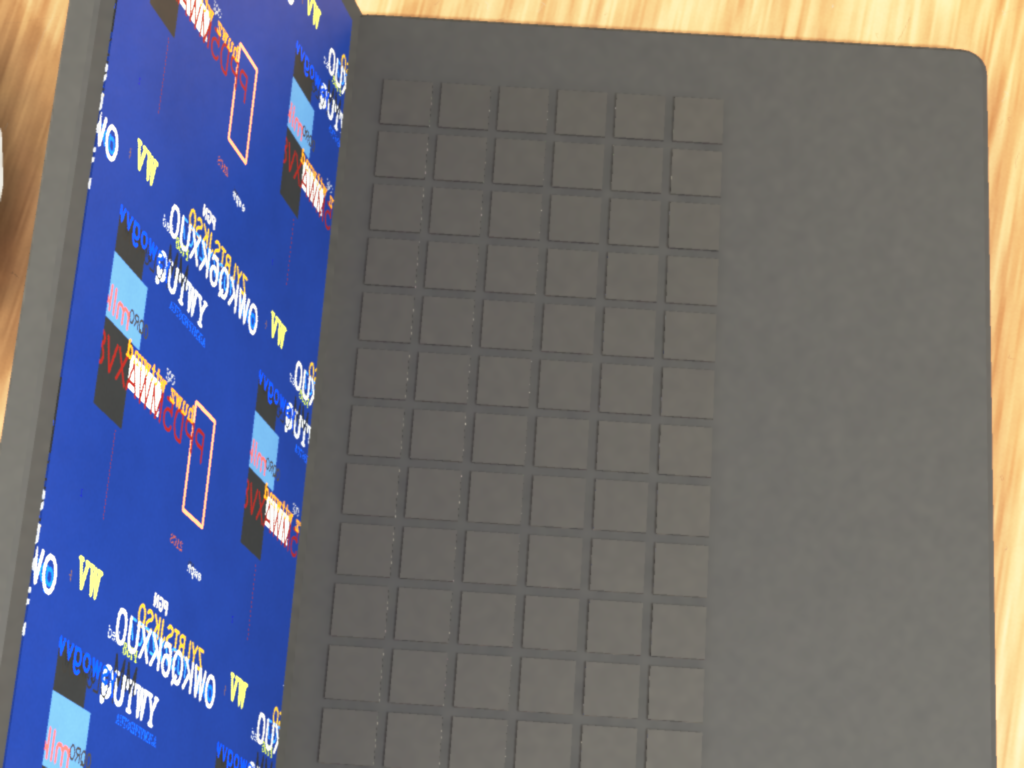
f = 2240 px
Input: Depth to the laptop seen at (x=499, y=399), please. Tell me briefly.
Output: 693 mm from the camera.
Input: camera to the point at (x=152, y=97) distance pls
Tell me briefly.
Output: Approximately 560 mm.
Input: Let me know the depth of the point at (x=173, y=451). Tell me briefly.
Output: Looks like 570 mm.
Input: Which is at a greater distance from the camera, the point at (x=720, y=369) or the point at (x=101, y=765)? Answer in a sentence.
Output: The point at (x=720, y=369) is the farther one.
